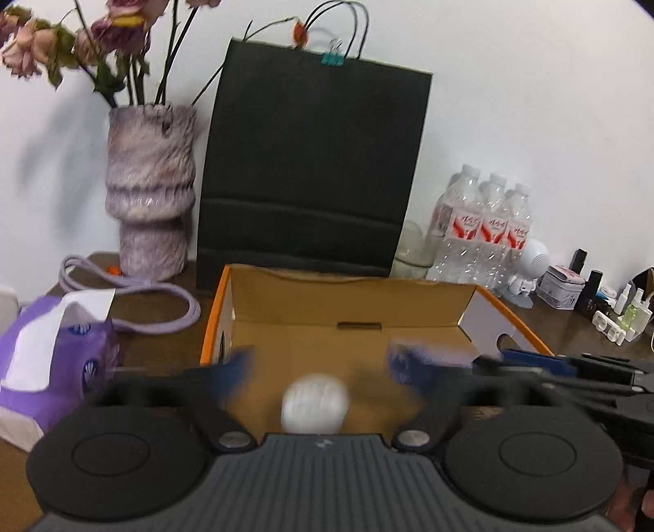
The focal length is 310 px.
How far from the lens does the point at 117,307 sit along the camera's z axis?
319mm

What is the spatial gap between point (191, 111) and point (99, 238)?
31.1cm

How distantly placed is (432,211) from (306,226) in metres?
0.256

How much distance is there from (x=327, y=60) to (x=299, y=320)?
0.321 metres

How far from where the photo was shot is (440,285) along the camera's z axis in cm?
37.4

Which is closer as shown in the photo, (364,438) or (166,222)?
(364,438)

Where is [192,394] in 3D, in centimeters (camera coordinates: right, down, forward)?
(-3.8, 3.4, 7.7)

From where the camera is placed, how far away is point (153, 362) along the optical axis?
260 mm

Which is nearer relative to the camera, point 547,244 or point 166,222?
point 166,222

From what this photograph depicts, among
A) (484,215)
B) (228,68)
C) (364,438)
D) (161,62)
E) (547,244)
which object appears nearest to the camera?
(364,438)

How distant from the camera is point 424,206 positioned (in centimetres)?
50.2

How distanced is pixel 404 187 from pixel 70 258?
0.483m

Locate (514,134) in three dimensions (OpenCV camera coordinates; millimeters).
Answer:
(357, -265, 449)

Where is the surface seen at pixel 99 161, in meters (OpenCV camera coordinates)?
(-0.389, -0.197, 0.393)

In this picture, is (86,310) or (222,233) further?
(222,233)

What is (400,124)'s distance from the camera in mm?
328

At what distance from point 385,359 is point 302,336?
0.323 ft

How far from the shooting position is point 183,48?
0.338m

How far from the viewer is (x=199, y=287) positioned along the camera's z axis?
0.382 meters

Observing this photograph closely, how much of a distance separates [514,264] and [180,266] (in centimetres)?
59.7

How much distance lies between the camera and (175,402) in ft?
0.240

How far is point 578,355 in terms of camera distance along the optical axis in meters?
0.385

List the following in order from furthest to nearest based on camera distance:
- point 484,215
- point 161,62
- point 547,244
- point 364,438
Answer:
1. point 547,244
2. point 484,215
3. point 161,62
4. point 364,438
